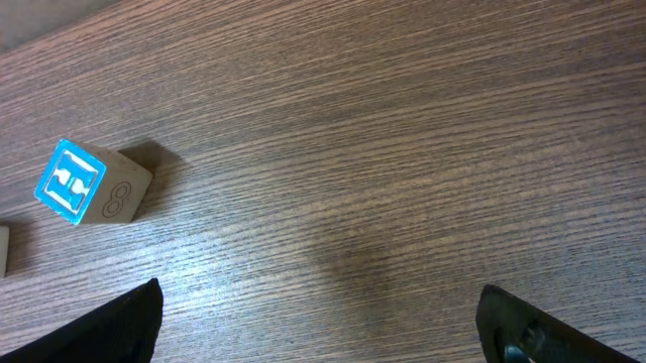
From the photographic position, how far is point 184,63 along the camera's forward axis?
0.174m

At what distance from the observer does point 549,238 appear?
0.132m

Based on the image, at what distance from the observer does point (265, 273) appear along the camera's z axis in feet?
0.502

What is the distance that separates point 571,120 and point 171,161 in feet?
0.609

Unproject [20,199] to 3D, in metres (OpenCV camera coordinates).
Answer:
(-0.171, 0.011, 0.185)

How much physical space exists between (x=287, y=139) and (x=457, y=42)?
0.294 feet

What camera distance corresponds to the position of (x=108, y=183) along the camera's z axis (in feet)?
0.478

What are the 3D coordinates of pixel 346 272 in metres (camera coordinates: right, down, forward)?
(0.012, 0.041, 0.146)

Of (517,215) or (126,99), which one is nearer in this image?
(517,215)

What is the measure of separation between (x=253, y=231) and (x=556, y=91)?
0.482ft

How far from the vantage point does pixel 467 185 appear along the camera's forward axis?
140mm

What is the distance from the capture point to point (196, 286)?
0.159 metres

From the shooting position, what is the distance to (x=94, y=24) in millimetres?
188

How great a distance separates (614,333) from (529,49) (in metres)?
0.118

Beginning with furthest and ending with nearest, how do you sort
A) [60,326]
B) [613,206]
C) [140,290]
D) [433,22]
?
[60,326]
[433,22]
[613,206]
[140,290]

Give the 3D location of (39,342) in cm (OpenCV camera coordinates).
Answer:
(-5.3, 3.1, 6.1)

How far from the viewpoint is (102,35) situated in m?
0.186

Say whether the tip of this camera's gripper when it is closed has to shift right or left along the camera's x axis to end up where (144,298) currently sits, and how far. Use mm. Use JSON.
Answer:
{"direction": "left", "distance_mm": 46}

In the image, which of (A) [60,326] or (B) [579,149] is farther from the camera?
(A) [60,326]

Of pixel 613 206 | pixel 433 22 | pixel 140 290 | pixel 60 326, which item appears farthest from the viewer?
pixel 60 326

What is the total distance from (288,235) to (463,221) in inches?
3.06

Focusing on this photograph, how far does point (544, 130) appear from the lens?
137mm

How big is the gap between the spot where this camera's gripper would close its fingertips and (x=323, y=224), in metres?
0.057

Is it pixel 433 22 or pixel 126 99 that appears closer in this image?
pixel 433 22

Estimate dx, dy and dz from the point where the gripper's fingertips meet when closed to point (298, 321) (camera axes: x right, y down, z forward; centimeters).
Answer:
(-1.0, 2.9, 5.3)

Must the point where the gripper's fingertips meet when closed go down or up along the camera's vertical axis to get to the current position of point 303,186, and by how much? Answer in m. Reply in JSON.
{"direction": "up", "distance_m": 0.032}

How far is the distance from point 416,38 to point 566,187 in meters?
0.091
